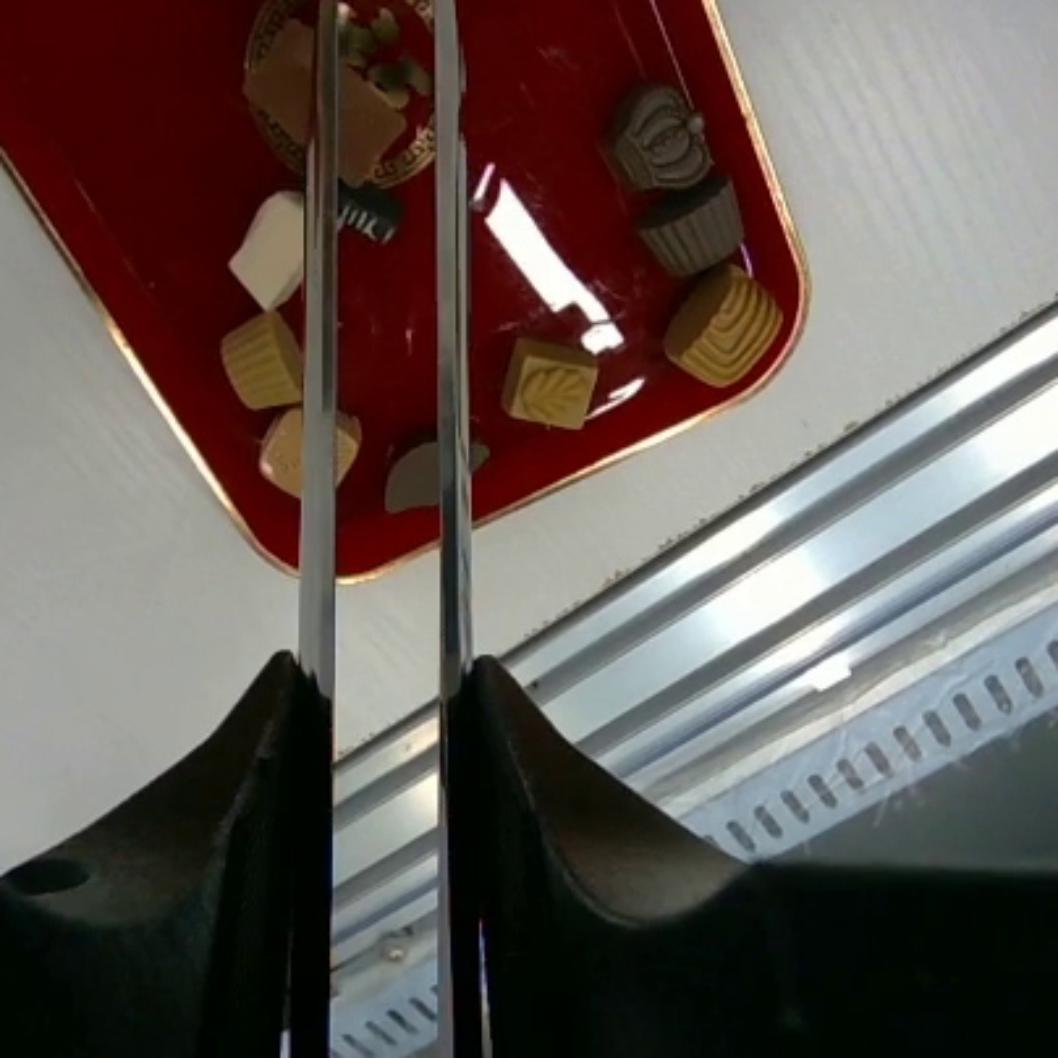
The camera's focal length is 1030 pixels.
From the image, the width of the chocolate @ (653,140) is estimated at two centimetres.
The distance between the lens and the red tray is twenty-five centimetres.
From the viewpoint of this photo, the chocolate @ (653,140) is twenty-five centimetres away.
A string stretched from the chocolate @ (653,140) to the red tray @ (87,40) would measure fourteen centimetres.
